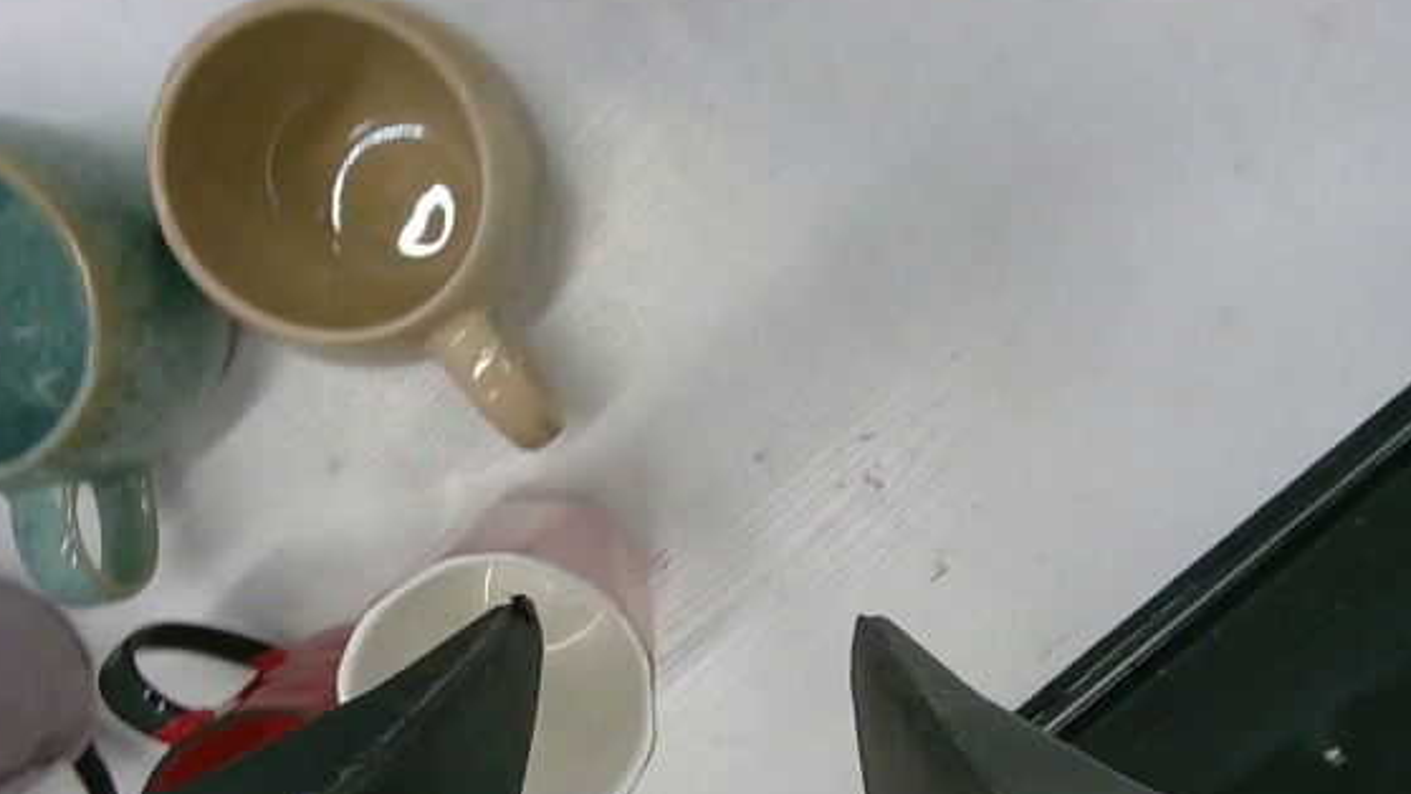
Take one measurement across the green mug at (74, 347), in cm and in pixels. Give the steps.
Physical span: about 12.8 cm
Edges: (74, 145), (74, 603)
Span in pixels = 603 - 145 = 458 px
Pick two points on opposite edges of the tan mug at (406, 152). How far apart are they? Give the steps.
Physical span: about 8.9 cm
Edges: (320, 348), (459, 33)
Span in pixels = sqrt((459 - 320)^2 + (348 - 33)^2) = 344 px
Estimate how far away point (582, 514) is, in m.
0.35
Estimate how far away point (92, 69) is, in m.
0.32
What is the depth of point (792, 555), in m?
0.37
